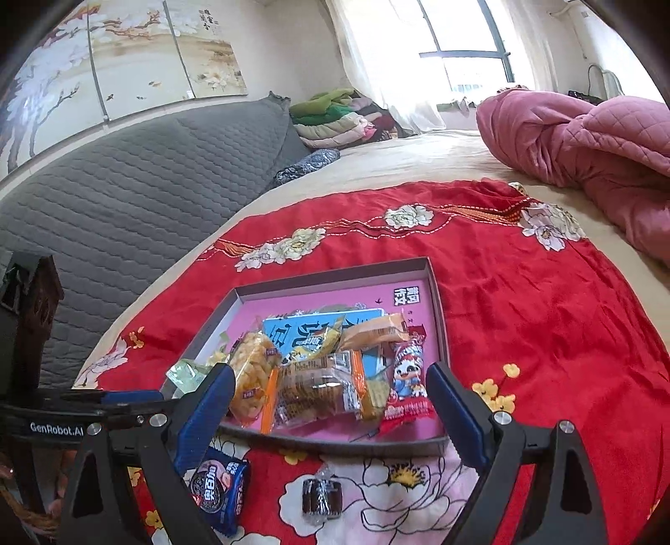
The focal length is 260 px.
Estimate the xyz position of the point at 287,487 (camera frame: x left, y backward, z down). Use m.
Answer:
(0.035, -0.158, 0.152)

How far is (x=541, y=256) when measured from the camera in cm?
26.4

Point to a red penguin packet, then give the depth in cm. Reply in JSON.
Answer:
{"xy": [406, 382], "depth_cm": 17.1}

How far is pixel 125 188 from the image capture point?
1.923ft

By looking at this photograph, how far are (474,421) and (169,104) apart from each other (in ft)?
5.16

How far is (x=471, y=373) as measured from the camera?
191mm

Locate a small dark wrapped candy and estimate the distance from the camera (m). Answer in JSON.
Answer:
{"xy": [321, 496], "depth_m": 0.134}

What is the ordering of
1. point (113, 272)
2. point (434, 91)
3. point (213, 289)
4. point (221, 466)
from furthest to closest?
point (434, 91) → point (113, 272) → point (213, 289) → point (221, 466)

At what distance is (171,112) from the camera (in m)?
0.88

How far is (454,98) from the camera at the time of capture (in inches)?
72.35

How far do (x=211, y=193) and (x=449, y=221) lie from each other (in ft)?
3.02

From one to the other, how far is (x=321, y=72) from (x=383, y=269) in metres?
2.68

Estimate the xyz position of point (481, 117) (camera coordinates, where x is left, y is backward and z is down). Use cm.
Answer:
(-42.5, -51.2, -50.2)

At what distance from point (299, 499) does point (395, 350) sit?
0.15 m

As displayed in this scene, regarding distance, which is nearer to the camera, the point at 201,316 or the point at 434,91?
the point at 201,316

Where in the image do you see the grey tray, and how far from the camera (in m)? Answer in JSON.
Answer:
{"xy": [435, 293], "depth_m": 0.252}

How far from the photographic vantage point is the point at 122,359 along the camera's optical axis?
1.180 ft

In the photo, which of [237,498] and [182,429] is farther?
[237,498]

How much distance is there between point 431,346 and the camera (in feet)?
0.74

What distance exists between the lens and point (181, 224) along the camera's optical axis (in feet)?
2.59
